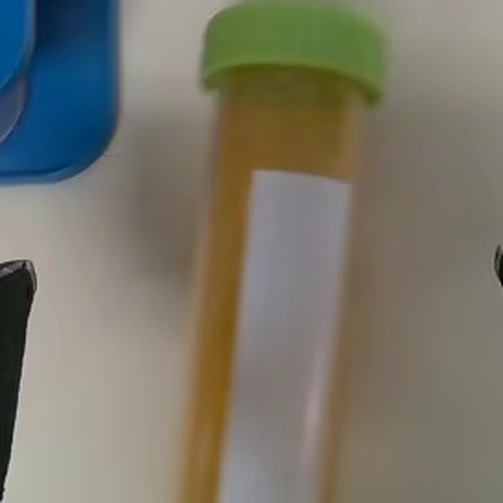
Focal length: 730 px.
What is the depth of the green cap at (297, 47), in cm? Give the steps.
Actual size ≈ 3.1 cm
Edge pixels: (206, 39), (386, 56)
Apparent size = √((386 - 206)² + (56 - 39)²) = 181 px
Distance from the camera = focal length · actual size / apparent size = 730 · 3.1 / 181 = 12.5 cm
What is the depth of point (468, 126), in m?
0.14
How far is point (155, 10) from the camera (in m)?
0.16
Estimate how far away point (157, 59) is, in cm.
15.4
